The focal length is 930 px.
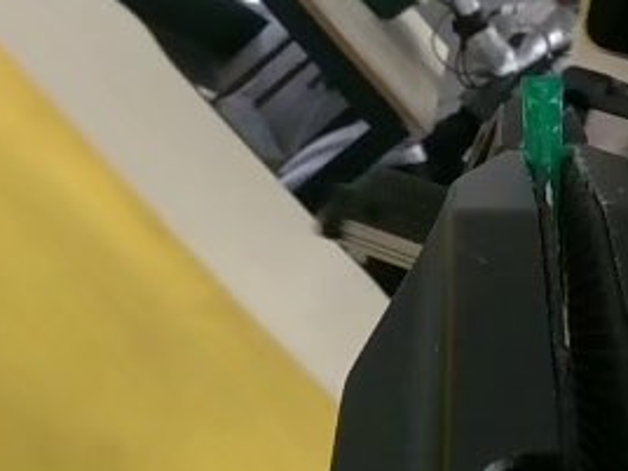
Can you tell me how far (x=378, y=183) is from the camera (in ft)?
0.641

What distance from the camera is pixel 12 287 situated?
35.1cm

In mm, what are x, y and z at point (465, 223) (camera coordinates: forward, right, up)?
(78, 13, 1)

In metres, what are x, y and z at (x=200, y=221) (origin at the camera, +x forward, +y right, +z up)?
(0.527, -0.061, 0.009)

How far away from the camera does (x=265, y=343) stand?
479 millimetres

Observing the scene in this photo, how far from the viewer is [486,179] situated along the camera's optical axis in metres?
0.090

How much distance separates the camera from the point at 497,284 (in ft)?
0.230

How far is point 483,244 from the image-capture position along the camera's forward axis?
75 mm

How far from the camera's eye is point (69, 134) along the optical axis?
463 millimetres

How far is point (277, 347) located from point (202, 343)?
64mm

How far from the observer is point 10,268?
1.172ft

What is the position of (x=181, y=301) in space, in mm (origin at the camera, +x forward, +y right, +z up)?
(442, -59, -29)

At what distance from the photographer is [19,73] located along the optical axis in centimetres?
46.7
